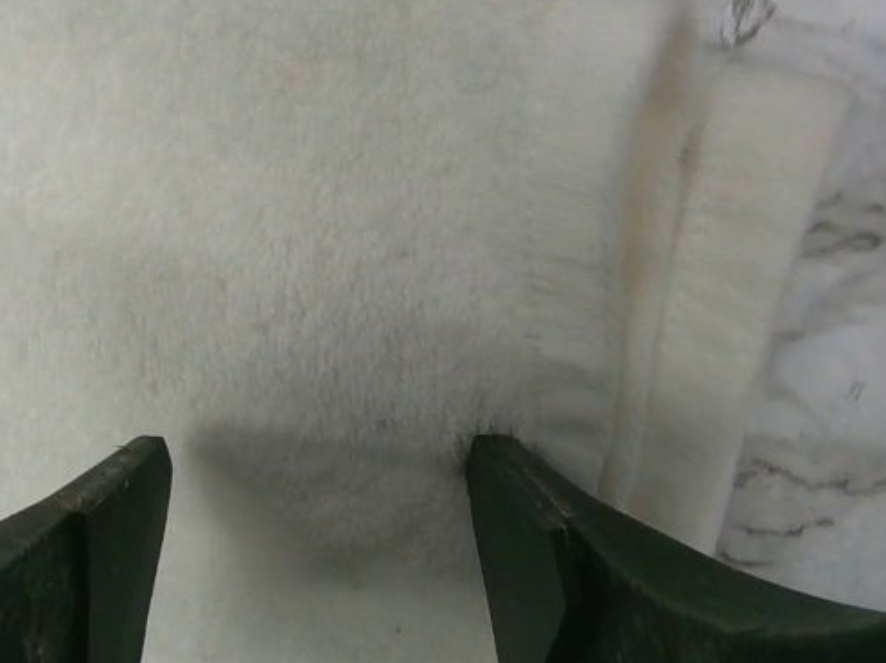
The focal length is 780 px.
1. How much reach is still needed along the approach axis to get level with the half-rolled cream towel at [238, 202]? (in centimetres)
3.6 centimetres from the fingertips.
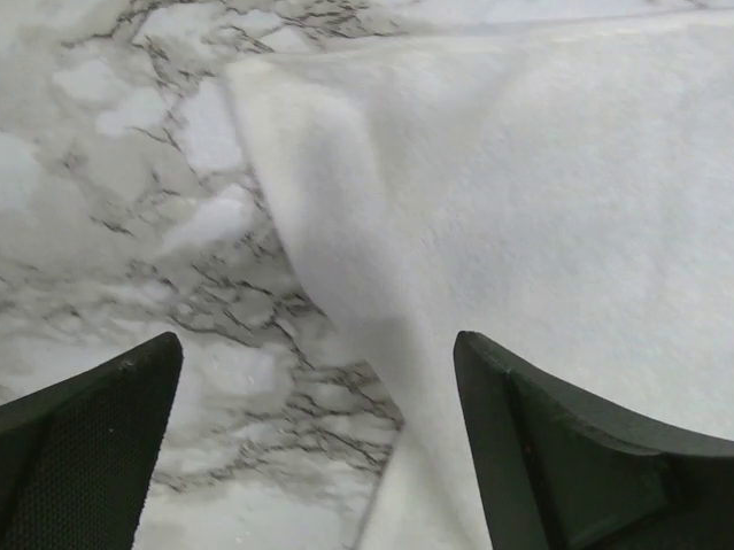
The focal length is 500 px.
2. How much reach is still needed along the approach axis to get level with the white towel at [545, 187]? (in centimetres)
7.7 centimetres from the fingertips.
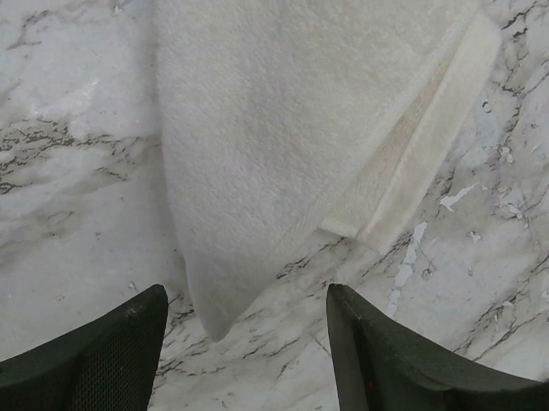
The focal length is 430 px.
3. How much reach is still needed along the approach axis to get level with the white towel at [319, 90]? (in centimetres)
5.0 centimetres from the fingertips.
